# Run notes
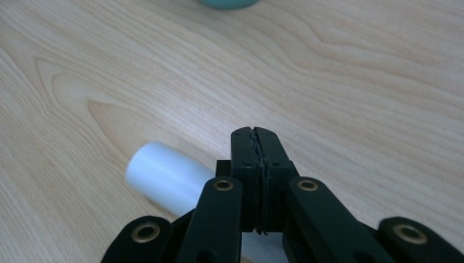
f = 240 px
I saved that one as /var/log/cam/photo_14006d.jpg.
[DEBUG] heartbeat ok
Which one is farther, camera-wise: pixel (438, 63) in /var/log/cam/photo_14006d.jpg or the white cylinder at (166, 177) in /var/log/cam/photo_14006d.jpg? pixel (438, 63) in /var/log/cam/photo_14006d.jpg
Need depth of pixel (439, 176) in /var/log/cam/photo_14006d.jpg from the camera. roughly 112 mm
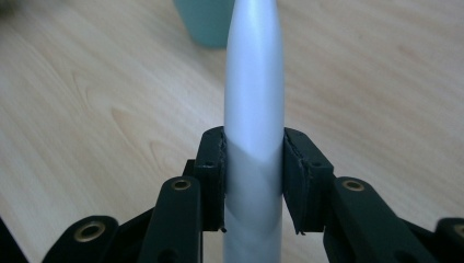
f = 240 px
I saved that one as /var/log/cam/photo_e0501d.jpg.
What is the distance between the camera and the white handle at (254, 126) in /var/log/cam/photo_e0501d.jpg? roughly 87 mm
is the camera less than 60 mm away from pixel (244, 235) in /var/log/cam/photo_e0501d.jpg no
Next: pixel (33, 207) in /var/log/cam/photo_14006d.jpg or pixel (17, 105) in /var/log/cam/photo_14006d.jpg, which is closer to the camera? pixel (33, 207) in /var/log/cam/photo_14006d.jpg
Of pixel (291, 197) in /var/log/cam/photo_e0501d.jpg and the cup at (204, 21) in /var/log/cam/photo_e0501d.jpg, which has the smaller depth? pixel (291, 197) in /var/log/cam/photo_e0501d.jpg
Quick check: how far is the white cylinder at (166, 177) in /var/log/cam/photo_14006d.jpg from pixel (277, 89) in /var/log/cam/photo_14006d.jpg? roughly 81 mm
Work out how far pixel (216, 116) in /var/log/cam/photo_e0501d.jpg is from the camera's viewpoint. roughly 220 mm
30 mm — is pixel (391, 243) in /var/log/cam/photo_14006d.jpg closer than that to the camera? no
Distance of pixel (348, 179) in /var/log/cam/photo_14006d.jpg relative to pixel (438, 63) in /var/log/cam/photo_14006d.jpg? roughly 90 mm
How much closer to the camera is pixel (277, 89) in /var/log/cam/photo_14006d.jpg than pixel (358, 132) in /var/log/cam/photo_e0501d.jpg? 60 mm
